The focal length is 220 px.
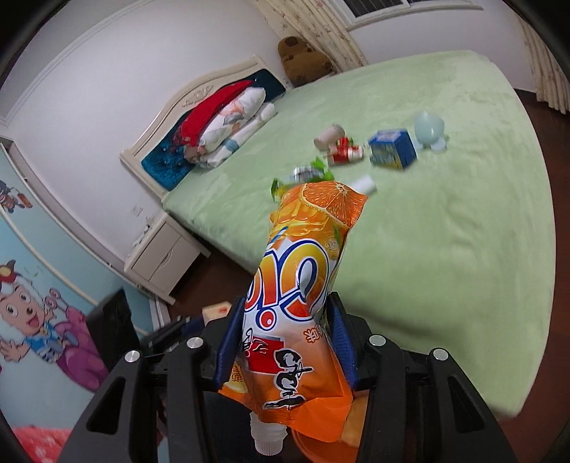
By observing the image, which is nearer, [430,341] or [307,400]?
[307,400]

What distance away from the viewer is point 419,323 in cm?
18.8

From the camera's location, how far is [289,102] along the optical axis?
1.514 meters

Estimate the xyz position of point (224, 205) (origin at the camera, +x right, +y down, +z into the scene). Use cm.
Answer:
(-19.8, -13.3, 66.7)

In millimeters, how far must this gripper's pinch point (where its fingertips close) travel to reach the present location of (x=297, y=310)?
41

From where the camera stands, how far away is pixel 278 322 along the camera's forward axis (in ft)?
0.291

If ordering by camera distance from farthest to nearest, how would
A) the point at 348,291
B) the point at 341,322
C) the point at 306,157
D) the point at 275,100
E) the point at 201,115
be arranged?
the point at 275,100 → the point at 201,115 → the point at 306,157 → the point at 348,291 → the point at 341,322

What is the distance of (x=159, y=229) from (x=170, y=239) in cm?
11.2

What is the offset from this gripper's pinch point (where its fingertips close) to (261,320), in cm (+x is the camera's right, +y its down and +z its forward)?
(-1.2, -0.5, -3.8)

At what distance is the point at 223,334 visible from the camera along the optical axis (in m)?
0.082

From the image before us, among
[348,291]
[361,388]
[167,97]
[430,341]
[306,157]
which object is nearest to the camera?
[361,388]

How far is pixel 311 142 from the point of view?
0.619 m

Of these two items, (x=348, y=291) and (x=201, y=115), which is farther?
(x=201, y=115)

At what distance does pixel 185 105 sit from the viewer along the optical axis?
1.488 m

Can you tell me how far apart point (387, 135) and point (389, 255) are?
0.214m

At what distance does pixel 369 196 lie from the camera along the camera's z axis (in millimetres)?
319

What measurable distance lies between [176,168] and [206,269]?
0.859m

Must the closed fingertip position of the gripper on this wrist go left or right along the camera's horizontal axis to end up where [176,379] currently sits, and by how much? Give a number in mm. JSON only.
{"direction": "left", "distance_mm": 35}

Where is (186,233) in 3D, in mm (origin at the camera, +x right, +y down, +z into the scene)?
(-745, -102, 1516)

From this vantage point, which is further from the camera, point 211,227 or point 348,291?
point 211,227

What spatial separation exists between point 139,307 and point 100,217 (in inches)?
34.14

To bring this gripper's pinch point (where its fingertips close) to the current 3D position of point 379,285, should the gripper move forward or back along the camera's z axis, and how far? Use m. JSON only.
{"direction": "forward", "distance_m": 0.100}

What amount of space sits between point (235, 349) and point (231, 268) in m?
1.393

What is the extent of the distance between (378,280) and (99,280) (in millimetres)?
1718

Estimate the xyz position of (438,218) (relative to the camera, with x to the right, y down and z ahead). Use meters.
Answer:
(0.188, -0.036, 0.225)

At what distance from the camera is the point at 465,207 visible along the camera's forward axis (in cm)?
20.7

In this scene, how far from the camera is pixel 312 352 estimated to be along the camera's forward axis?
8.4 cm
